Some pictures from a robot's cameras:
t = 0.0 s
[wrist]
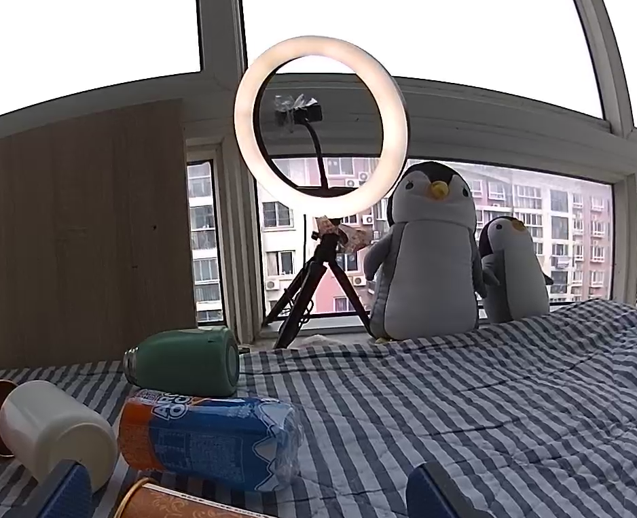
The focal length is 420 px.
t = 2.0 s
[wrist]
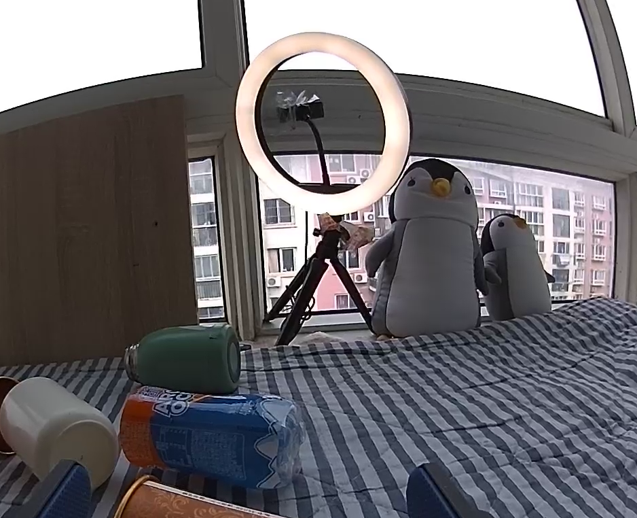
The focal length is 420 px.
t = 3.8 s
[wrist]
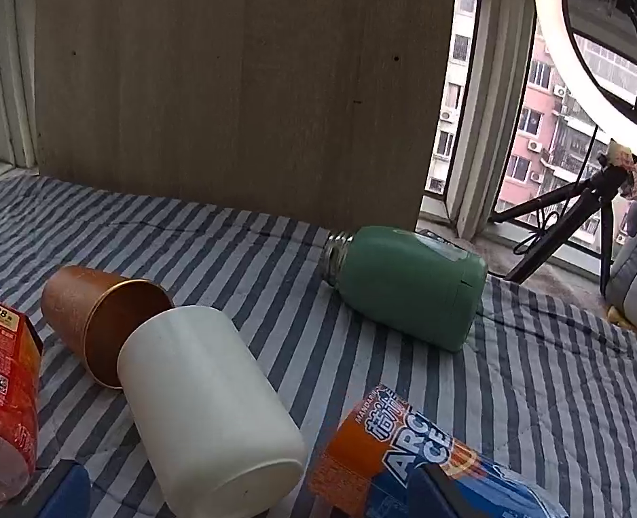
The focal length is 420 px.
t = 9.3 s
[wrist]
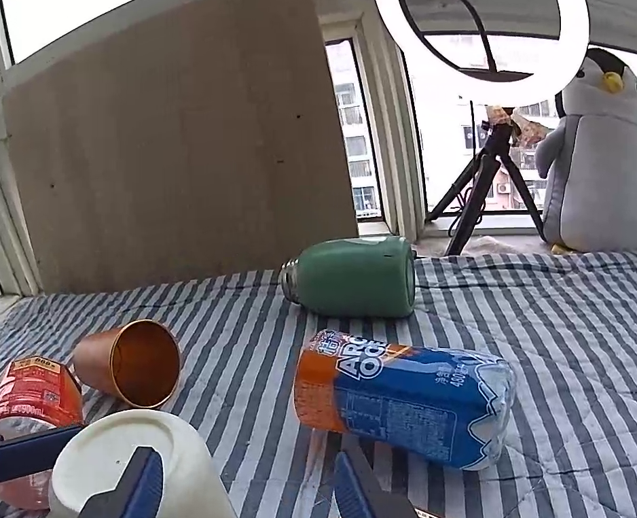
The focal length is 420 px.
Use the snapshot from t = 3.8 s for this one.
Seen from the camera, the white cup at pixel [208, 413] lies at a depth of 16.1 cm.
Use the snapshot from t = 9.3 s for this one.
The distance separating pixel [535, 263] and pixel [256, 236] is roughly 35.8 cm.
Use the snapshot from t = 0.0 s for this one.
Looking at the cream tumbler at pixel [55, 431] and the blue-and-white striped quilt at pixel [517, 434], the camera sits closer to the cream tumbler.
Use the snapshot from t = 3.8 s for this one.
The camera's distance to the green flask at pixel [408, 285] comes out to 29.7 cm.
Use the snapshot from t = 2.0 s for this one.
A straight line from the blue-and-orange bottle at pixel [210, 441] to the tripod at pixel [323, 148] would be 43.5 cm long.
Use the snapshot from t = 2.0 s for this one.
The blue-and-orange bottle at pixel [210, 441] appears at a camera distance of 24.3 cm.
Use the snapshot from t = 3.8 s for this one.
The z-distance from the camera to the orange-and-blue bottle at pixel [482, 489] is 15.0 cm.
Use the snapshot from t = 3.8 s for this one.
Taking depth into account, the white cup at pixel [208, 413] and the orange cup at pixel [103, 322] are 11.1 cm apart.
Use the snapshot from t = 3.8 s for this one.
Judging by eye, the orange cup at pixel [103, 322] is 22.7 cm from the camera.
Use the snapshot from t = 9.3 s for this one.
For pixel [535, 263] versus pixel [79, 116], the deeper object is pixel [79, 116].
